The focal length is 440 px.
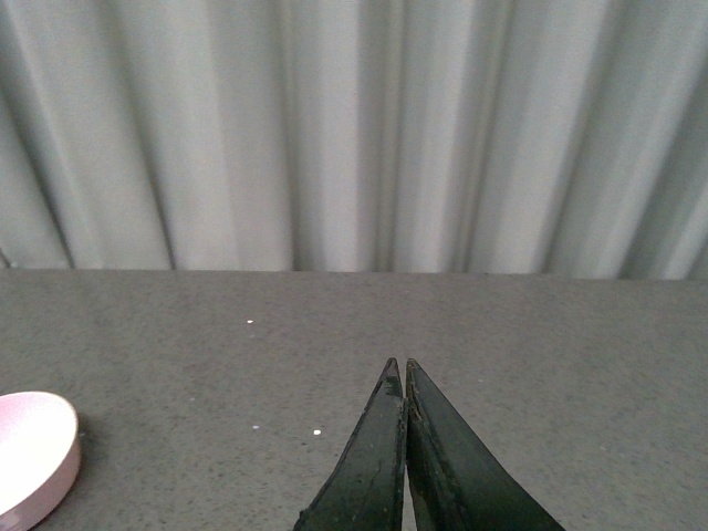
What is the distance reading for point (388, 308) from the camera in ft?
1.869

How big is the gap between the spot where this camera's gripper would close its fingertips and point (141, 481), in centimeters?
35.7

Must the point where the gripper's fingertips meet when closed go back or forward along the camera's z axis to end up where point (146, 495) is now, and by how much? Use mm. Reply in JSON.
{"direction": "forward", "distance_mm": 254}

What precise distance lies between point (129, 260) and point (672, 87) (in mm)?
730

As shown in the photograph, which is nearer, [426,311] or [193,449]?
[193,449]

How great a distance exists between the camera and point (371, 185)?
599 mm

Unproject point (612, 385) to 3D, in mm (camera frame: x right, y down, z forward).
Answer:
(274, 122, 464)

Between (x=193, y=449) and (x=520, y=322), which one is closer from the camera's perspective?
(x=193, y=449)

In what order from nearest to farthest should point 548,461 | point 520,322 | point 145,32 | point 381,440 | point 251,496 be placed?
point 381,440, point 251,496, point 548,461, point 145,32, point 520,322

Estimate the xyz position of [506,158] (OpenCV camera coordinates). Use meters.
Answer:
(0.205, -0.152, 0.596)

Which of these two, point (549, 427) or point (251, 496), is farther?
point (549, 427)

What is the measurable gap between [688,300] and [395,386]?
68.3 cm

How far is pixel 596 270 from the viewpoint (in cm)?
66.5

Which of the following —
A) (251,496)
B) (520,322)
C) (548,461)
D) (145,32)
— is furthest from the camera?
(520,322)

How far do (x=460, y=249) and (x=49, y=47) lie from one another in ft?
1.852

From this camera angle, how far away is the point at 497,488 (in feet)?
0.210

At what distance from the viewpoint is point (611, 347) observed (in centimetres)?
51.5

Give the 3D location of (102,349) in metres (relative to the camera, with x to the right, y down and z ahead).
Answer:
(-0.288, 0.089, 0.498)

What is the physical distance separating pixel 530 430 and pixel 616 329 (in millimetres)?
223

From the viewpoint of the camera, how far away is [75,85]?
48.0 centimetres

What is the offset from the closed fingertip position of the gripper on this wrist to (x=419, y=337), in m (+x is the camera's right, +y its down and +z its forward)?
(0.069, 0.057, 0.421)

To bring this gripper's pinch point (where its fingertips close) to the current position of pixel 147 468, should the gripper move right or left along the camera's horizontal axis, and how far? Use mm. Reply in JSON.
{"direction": "left", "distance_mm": 185}

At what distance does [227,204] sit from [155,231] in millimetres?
114

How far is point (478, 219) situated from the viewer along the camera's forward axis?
0.661 meters

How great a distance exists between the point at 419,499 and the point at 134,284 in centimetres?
61.3

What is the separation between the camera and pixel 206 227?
60.6 centimetres

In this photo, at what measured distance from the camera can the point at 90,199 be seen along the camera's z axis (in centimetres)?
55.6
